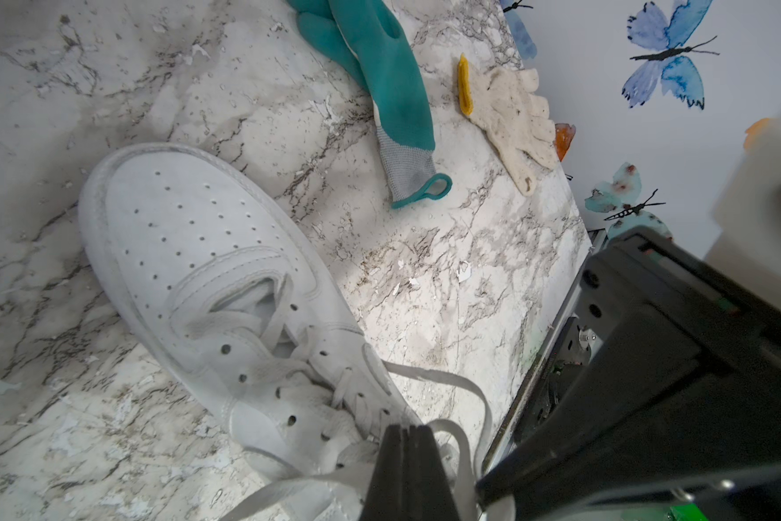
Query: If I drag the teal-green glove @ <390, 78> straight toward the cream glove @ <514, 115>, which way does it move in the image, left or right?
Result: Right
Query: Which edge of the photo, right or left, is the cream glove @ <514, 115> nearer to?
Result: Right
